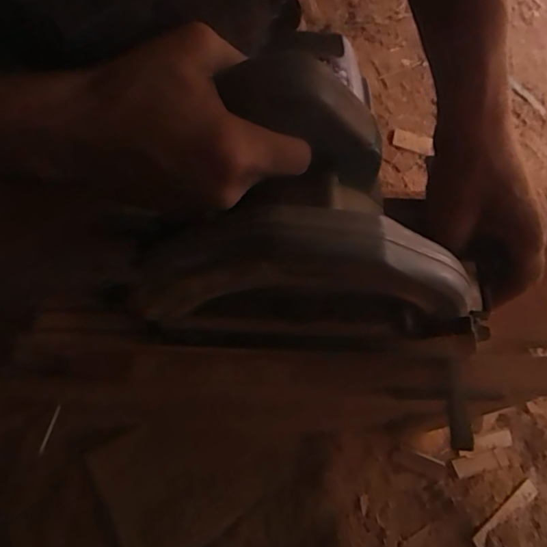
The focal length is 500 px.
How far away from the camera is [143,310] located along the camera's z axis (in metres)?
0.326

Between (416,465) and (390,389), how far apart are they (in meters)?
0.683

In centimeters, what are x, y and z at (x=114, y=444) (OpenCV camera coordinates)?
(-31.5, 33.9, 97.4)

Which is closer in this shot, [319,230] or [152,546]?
[319,230]

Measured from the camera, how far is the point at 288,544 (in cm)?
87.4

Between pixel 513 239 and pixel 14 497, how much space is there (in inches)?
40.42

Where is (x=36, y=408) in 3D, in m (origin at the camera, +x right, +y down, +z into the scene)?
(-0.493, 0.281, 1.021)

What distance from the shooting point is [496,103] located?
310 mm

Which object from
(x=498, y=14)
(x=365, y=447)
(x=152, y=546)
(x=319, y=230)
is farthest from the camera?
(x=365, y=447)

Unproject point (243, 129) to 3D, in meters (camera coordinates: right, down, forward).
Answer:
(-0.015, -0.073, 0.255)

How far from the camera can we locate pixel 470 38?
31.1cm

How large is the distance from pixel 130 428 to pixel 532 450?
81.5 cm

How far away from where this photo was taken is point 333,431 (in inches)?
39.13

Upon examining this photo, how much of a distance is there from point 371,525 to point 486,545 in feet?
0.701

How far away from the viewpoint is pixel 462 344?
14.36 inches

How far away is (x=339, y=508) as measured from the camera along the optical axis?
2.933 ft

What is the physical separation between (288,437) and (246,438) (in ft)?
0.273

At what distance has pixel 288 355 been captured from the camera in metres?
0.369

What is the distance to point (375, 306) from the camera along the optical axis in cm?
32.4

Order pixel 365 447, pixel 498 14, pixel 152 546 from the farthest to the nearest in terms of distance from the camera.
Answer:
1. pixel 365 447
2. pixel 152 546
3. pixel 498 14

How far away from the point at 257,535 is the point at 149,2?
889 mm

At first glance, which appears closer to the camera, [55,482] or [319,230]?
[319,230]
